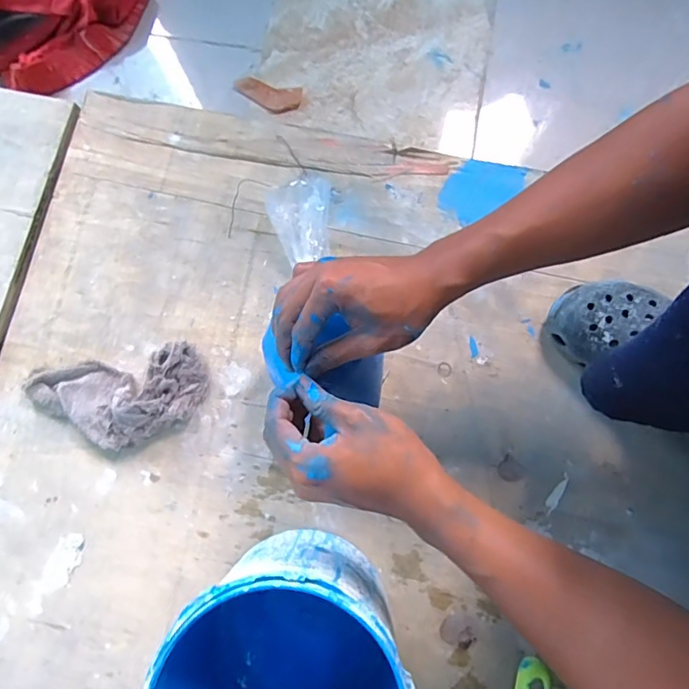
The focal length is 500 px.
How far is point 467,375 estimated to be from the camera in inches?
21.79

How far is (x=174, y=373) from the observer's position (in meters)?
0.545

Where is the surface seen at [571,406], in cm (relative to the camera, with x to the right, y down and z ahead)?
(24.6, 6.7, 54.4)

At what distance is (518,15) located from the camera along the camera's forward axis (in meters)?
0.707

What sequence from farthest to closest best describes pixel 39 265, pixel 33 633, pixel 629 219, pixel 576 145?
pixel 576 145
pixel 39 265
pixel 33 633
pixel 629 219

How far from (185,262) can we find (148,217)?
71 millimetres

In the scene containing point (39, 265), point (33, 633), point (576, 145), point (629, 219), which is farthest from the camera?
point (576, 145)

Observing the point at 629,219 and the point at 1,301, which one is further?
the point at 1,301

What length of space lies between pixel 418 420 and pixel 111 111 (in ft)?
1.694

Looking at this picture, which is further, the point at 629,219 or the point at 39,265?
the point at 39,265

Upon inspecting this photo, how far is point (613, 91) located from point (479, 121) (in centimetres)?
18.9

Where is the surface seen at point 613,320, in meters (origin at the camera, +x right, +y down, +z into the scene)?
(0.274, -0.024, 0.513)

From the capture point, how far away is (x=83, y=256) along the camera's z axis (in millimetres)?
579

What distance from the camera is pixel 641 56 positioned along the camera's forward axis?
68.5 cm

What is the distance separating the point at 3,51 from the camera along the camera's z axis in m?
0.678

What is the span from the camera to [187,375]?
548 millimetres

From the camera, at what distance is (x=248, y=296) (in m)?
0.571

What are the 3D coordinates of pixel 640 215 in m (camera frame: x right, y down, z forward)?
(0.207, -0.090, 0.351)

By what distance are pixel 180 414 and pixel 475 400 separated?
0.318 metres

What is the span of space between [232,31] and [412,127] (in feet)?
0.980

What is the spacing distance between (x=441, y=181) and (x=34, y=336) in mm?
496

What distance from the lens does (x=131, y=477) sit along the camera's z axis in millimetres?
538

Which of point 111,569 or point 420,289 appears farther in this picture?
point 111,569
